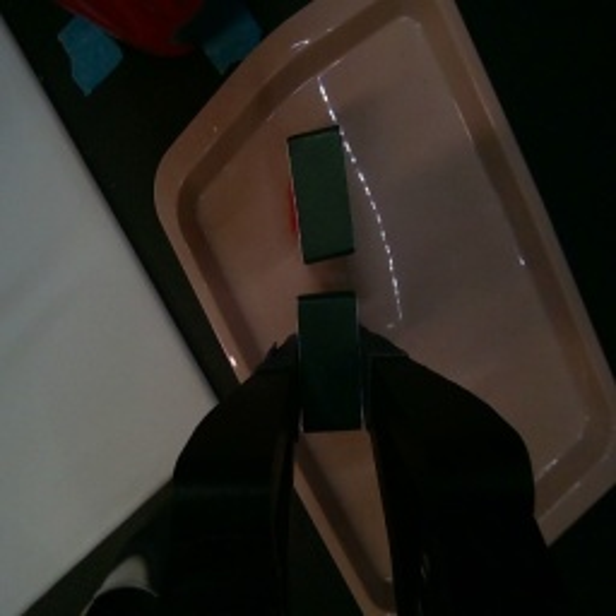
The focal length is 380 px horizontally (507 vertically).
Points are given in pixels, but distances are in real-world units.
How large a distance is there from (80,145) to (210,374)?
0.342 ft

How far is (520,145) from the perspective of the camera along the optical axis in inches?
7.02

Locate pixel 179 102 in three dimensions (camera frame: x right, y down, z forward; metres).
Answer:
(-0.063, -0.074, 0.179)

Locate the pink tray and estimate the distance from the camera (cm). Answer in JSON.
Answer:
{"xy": [458, 241], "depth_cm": 18.3}

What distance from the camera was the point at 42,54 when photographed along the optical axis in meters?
0.18

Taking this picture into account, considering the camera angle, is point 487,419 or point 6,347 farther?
point 6,347

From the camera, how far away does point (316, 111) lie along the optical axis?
17.8cm

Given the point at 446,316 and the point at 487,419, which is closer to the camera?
the point at 487,419

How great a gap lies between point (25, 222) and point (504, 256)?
0.24 meters

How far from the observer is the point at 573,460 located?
0.627 ft

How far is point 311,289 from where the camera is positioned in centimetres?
18.6

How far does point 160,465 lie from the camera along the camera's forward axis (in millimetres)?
195

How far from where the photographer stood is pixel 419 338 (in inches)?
7.38

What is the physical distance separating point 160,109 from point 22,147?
0.221ft

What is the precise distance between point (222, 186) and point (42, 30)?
0.327ft

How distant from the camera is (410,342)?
18.8 cm

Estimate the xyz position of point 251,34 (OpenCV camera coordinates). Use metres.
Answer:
(-0.027, -0.095, 0.174)
